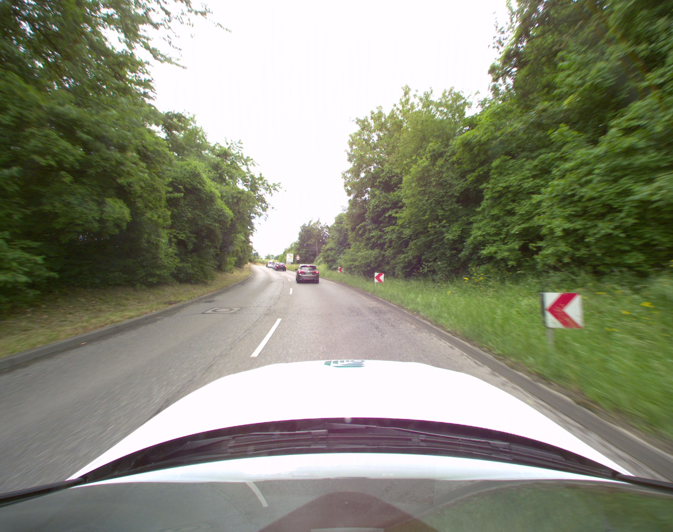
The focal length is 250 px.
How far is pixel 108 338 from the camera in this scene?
17.5 ft

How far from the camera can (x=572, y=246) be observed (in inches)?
224

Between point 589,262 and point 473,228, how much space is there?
11.0 feet

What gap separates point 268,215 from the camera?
813 inches

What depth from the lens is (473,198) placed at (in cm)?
1052

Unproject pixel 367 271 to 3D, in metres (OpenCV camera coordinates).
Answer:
(1.97, 0.50, 18.74)

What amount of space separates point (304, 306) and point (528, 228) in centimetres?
736

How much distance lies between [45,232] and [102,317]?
270cm

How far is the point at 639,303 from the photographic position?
13.6 feet

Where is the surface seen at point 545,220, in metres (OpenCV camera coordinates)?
(4.86, -1.02, 6.00)

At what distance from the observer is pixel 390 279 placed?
16.2 metres

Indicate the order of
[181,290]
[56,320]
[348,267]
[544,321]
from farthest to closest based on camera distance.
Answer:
[348,267] → [181,290] → [56,320] → [544,321]

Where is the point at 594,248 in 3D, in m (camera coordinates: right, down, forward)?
(5.31, -0.33, 5.27)

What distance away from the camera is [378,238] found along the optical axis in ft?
59.3

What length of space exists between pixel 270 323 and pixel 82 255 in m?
8.19

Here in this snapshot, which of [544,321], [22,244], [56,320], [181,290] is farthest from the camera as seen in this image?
[181,290]

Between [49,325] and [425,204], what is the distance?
11.8 meters

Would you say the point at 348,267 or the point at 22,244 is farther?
the point at 348,267

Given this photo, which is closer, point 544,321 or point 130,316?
point 544,321

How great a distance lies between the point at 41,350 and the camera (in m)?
4.33

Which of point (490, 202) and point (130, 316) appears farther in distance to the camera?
point (490, 202)

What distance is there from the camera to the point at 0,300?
5.73 meters

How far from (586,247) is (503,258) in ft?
9.79
